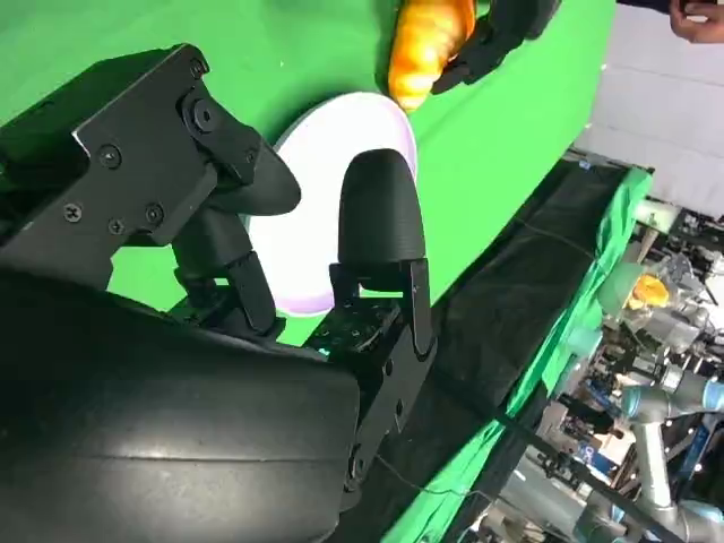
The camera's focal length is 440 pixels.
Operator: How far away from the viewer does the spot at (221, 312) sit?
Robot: Approx. 11.7 cm
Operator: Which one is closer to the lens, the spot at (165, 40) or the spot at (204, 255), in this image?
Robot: The spot at (204, 255)
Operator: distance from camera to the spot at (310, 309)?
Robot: Approx. 36.2 cm
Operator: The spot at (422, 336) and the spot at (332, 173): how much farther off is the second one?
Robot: Approx. 24.8 cm
